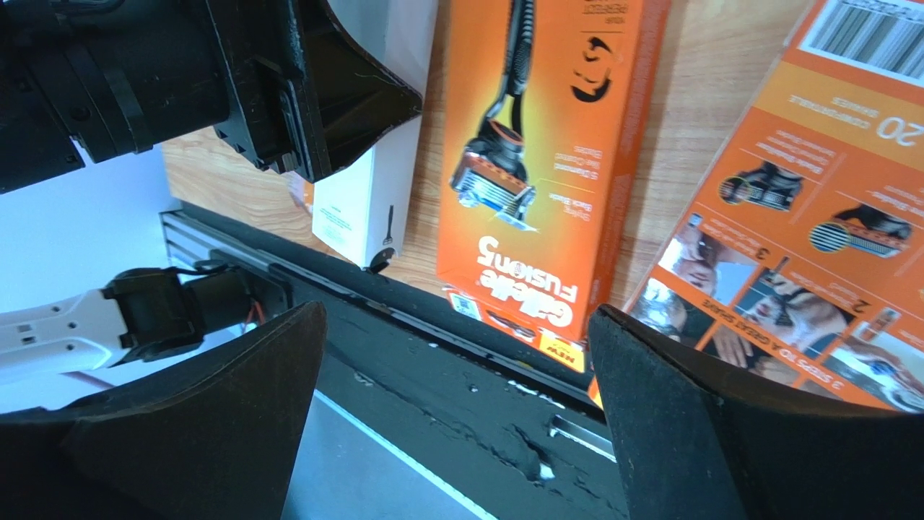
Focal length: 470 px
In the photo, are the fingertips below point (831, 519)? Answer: No.
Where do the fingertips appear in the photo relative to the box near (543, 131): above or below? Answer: Below.
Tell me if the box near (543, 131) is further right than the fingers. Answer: Yes.
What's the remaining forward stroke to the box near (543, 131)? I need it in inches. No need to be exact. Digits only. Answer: 4
